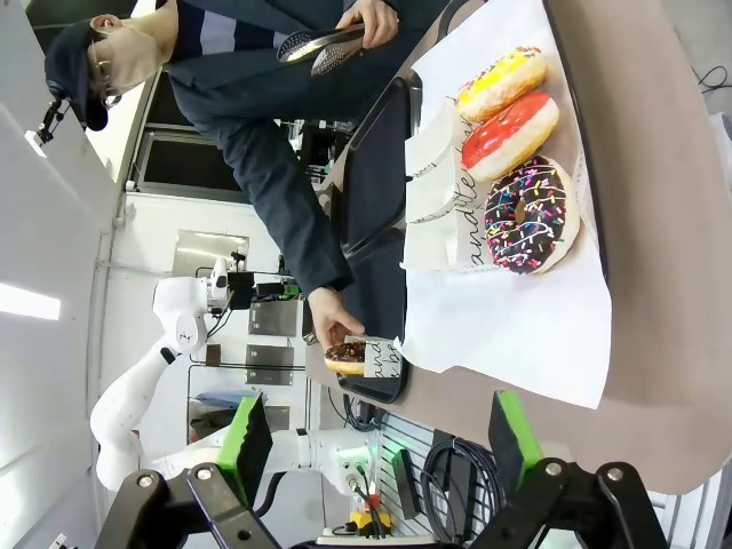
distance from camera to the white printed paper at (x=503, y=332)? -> about 0.374m
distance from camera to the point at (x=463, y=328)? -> about 0.431m
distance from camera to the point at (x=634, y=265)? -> about 0.252m
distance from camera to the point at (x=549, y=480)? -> about 0.081m
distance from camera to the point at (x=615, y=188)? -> about 0.272m
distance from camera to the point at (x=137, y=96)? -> about 2.879m
